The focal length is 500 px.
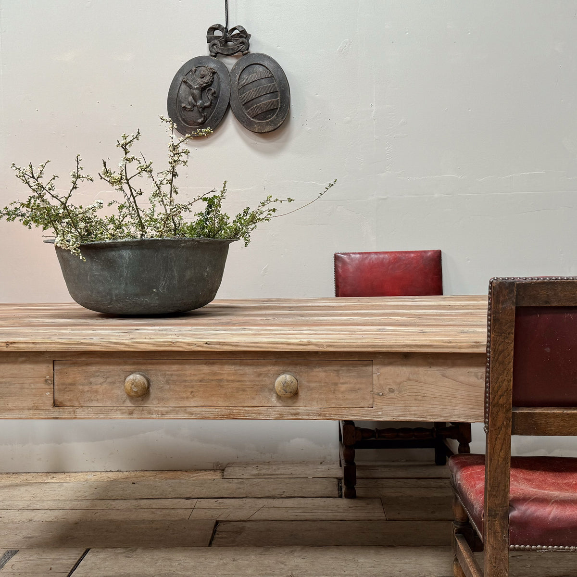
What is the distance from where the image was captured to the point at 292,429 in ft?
7.23

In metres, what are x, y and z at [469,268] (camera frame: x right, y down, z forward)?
(0.78, -0.09, 2.18)

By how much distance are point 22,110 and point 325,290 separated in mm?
1568

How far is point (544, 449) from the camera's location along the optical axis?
7.06 feet

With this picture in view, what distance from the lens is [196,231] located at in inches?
46.1

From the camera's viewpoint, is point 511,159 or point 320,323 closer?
point 320,323

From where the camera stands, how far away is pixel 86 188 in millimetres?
2252

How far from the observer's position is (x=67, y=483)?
2.06 meters

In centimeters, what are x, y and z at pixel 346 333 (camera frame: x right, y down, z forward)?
(10, 8, 90)

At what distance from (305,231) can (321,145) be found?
1.24 ft

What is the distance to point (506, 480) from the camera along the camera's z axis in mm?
760

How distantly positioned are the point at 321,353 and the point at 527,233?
1632 millimetres

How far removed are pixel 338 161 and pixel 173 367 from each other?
152 cm

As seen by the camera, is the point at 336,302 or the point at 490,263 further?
the point at 490,263

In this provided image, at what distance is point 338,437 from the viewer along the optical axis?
7.09 feet

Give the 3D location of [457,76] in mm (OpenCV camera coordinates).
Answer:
(723, -910, 2158)

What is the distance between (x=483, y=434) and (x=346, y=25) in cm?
186

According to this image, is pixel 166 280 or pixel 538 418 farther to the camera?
pixel 166 280

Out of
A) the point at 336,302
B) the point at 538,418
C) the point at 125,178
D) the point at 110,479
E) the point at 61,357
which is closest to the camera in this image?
the point at 538,418

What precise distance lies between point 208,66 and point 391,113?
0.81 m

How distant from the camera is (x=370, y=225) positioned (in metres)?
2.20

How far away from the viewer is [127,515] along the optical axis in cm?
172

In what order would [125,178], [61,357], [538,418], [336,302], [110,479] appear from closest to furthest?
[538,418]
[61,357]
[125,178]
[336,302]
[110,479]
